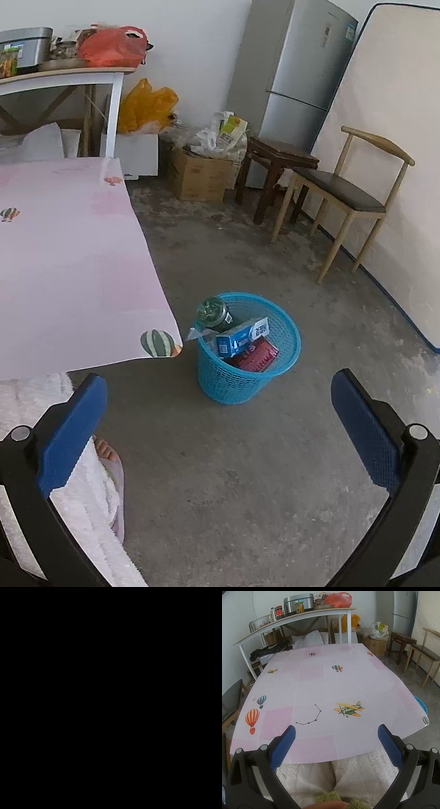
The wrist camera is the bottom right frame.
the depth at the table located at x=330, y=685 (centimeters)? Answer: 31.5
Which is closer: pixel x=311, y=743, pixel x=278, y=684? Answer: pixel x=311, y=743
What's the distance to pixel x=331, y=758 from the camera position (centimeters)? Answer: 17.4
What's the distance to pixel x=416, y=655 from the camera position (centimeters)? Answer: 113.8
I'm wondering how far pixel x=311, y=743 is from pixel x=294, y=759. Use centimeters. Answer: 5.0
